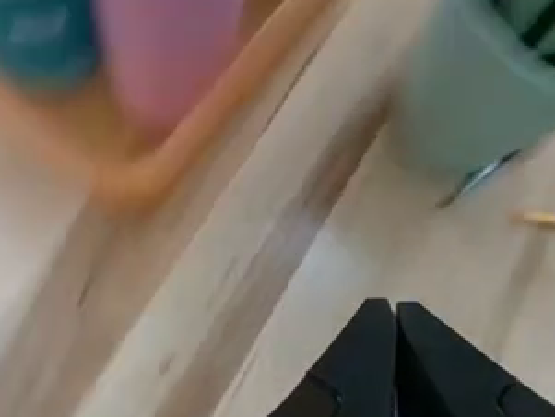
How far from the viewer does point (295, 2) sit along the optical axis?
0.987 ft

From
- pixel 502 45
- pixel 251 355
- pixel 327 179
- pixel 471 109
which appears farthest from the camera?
pixel 327 179

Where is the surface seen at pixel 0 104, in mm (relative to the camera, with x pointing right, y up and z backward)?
(-114, 43, -260)

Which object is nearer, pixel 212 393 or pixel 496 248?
pixel 212 393

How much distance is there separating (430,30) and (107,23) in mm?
116

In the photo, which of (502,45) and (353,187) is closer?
(502,45)

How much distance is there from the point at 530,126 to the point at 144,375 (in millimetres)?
173

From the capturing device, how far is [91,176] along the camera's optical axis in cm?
25.7

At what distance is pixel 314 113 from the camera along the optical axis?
0.932 feet

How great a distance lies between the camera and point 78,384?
23.1cm

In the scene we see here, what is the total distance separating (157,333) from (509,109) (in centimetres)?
15.8

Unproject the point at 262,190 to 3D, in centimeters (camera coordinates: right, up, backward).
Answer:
(-0.6, 0.7, -26.8)

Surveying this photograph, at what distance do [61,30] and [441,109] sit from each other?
14.3 cm

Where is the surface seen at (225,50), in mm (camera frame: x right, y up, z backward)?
(-18, 58, -225)

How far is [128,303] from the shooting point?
244 millimetres

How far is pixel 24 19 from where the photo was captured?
8.26 inches

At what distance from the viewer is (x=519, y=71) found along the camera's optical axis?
0.182m

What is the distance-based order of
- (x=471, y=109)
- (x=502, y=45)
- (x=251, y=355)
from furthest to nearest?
(x=251, y=355)
(x=471, y=109)
(x=502, y=45)

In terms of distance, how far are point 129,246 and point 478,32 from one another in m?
0.157

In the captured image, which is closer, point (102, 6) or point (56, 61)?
point (102, 6)

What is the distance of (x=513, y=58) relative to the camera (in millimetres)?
181

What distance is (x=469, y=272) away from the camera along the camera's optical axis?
27.1 cm

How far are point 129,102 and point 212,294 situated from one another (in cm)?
8.4
